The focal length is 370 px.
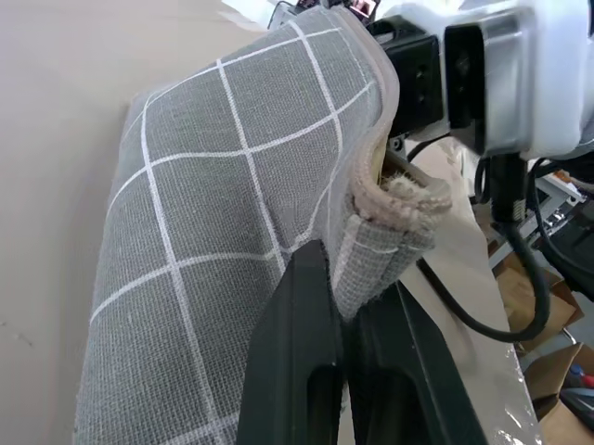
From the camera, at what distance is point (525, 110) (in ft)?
0.416

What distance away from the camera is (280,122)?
12.5 cm

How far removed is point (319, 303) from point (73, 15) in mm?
336

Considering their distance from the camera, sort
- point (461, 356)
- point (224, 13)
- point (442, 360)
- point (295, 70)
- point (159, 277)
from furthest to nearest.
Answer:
point (224, 13), point (461, 356), point (295, 70), point (159, 277), point (442, 360)

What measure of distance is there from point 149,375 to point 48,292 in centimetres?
4.8

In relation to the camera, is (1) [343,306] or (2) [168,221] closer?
(1) [343,306]

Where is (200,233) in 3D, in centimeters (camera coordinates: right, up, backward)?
(-2.8, -0.3, -10.5)

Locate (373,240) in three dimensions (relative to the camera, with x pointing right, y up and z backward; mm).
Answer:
(12, -3, -60)

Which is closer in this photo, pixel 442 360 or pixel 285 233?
pixel 442 360

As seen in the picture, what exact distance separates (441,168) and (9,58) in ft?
1.343

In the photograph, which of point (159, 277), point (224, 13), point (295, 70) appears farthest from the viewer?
point (224, 13)

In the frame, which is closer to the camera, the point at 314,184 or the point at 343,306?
the point at 343,306

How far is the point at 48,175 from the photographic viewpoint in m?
0.146

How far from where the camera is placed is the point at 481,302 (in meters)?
0.236

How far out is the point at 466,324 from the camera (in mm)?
211

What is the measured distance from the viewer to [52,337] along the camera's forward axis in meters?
0.097

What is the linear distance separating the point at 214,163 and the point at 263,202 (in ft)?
0.072

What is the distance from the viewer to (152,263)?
0.324ft

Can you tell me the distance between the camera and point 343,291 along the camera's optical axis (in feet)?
0.212

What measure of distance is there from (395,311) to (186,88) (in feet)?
0.407

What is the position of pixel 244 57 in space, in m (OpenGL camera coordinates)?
(-0.021, 0.065, -0.142)

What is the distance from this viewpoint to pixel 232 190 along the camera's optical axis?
0.116m
